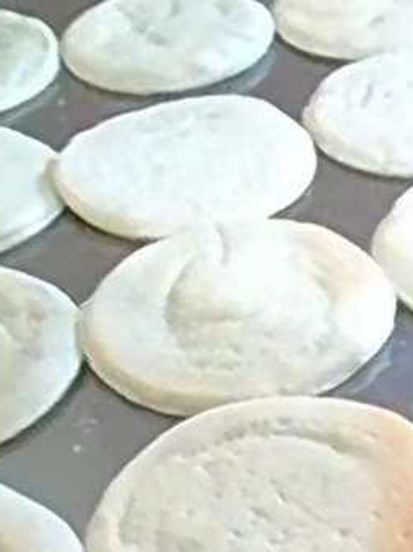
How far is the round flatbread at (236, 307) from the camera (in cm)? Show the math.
Opposite edges: (78, 341), (394, 289)
True span ≈ 21.3 cm
Apparent span = √((394 − 78)² + (341 − 289)²) = 320 px
Focal length ≈ 1130 px
Distance from the camera = focal length × true span / apparent span = 1130 × 21.3 / 320 = 75.2 cm
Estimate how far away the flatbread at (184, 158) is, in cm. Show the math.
Opposite edges: (58, 191), (312, 140)
True span ≈ 21.1 cm
Apparent span = √((312 − 58)² + (191 − 140)²) = 259 px
Distance from the camera = focal length × true span / apparent span = 1130 × 21.1 / 259 = 92.1 cm
